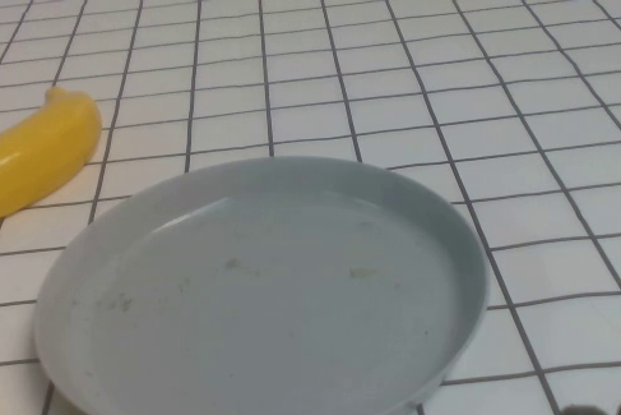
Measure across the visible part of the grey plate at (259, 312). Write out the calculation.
Real size ≈ 18.1 cm
Edges: (37, 310), (483, 310)
Apparent size = 483 - 37 = 446 px
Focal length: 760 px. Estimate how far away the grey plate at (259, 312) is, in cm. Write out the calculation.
Distance = focal length · real size / apparent size = 760 · 18.1 / 446 = 30.8 cm
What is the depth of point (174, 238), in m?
0.37
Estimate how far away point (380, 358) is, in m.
0.30
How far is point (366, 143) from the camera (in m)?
0.43
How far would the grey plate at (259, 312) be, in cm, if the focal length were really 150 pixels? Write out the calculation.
Distance = focal length · real size / apparent size = 150 · 18.1 / 446 = 6.1 cm
